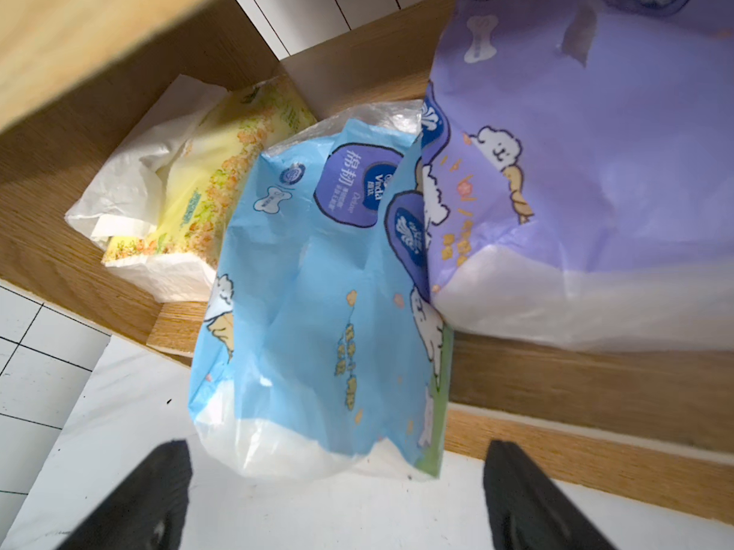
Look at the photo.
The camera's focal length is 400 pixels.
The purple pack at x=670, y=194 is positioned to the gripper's right.
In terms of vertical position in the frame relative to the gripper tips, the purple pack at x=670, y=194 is further up.
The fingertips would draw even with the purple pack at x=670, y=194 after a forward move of 0.029 m.
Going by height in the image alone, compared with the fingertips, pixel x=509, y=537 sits lower.
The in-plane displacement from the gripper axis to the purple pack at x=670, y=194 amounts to 0.079 m to the right and 0.052 m up.
